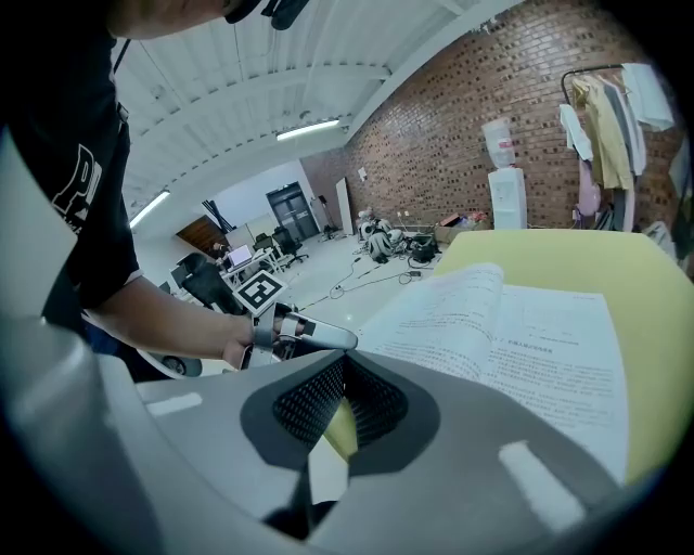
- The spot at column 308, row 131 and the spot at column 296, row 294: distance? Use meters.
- 3.43 m
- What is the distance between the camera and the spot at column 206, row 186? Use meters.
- 2.67 m
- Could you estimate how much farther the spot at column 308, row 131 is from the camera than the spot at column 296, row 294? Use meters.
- 0.38 m
